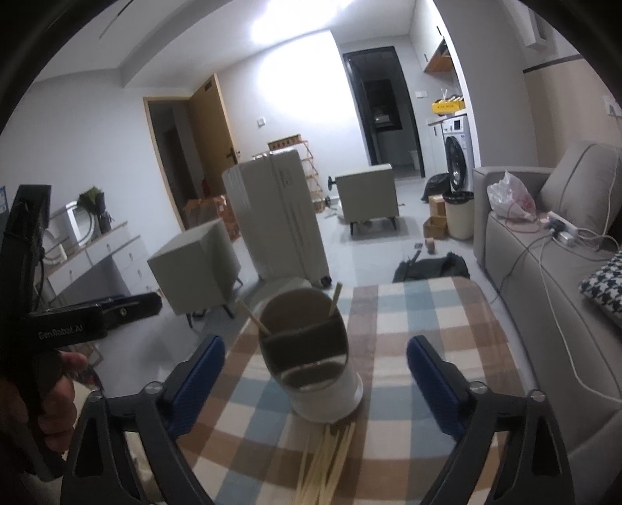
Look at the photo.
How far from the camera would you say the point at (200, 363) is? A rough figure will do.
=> 9 centimeters
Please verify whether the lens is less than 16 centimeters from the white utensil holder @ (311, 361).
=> nope
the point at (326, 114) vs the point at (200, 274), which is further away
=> the point at (326, 114)
